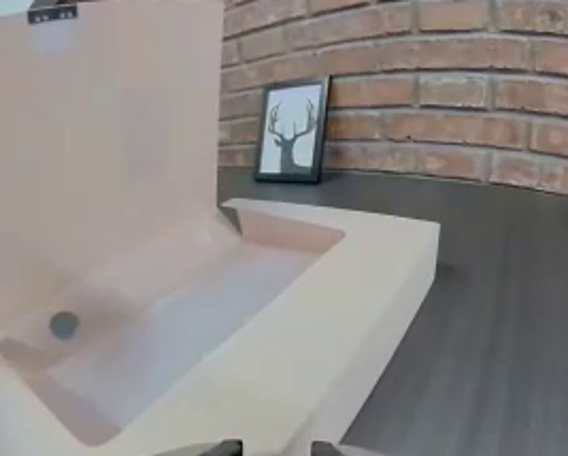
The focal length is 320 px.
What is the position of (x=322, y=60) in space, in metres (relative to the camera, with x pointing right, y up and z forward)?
(0.071, 0.313, 0.585)

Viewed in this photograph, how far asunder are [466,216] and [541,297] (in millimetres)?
181

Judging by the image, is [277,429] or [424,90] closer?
[277,429]

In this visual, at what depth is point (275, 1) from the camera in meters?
0.583

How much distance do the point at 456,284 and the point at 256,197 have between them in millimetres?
389

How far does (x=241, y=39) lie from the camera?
657 millimetres

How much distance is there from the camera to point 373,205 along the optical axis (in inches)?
18.42

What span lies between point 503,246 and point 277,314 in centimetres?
28.9

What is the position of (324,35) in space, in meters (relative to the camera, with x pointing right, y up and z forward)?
(0.074, 0.353, 0.563)

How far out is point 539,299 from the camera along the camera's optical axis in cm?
23.0

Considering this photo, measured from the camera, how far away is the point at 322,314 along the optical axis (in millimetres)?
162

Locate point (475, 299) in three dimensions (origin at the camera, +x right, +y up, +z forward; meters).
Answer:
(0.162, -0.055, 0.244)

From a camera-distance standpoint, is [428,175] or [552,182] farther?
[428,175]

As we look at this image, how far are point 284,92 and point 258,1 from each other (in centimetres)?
19.6

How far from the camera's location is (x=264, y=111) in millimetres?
663

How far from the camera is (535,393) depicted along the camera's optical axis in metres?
0.152

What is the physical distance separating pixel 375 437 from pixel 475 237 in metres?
0.278

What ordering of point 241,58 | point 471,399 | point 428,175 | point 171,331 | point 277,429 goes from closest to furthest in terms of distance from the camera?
point 277,429, point 471,399, point 171,331, point 428,175, point 241,58

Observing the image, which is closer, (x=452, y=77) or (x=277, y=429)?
(x=277, y=429)

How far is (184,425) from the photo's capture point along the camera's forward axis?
0.114 metres

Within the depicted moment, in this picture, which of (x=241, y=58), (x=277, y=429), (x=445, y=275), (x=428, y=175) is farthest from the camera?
(x=241, y=58)

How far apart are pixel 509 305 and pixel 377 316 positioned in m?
0.153

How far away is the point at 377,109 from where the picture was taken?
0.564 meters
